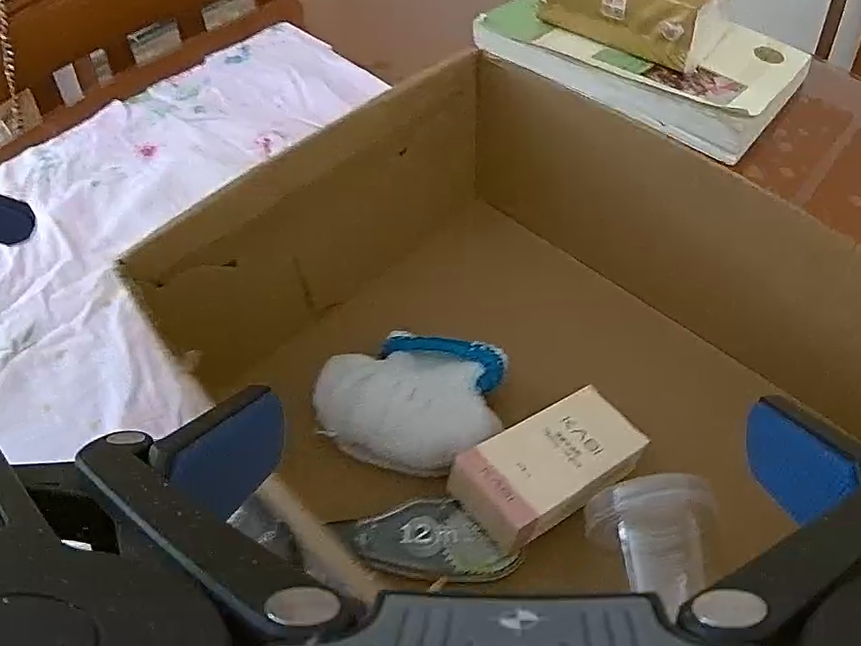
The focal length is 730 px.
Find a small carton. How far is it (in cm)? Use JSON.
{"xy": [547, 463], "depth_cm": 28.2}
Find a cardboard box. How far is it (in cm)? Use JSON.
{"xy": [737, 196], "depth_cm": 30.5}
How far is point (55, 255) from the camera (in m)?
0.384
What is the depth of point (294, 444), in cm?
31.4
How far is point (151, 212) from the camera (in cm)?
41.5
